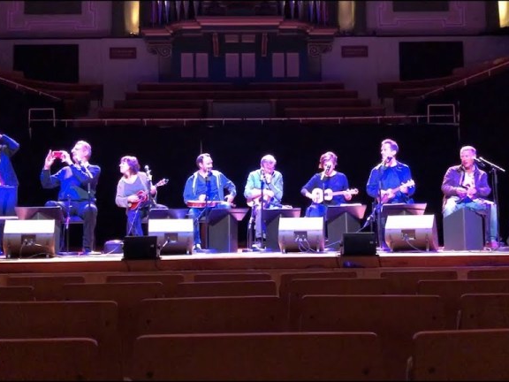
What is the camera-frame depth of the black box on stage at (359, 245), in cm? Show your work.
Edge pixels: (341, 244), (376, 244)
Physical size parallel to the image plane ~ 29.1 cm
Apparent size = 376 - 341 = 35 px
Focal length ~ 640 px
Distance from the camera = focal length * physical size / apparent size = 640 * 29.1 / 35 = 532.1 cm
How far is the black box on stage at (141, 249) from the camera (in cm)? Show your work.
Edge pixels: (122, 248), (158, 247)
Physical size parallel to the image plane ~ 29.7 cm
Apparent size = sqrt((158 - 122)**2 + (248 - 247)**2) = 36 px
Distance from the camera = focal length * physical size / apparent size = 640 * 29.7 / 36 = 528.0 cm
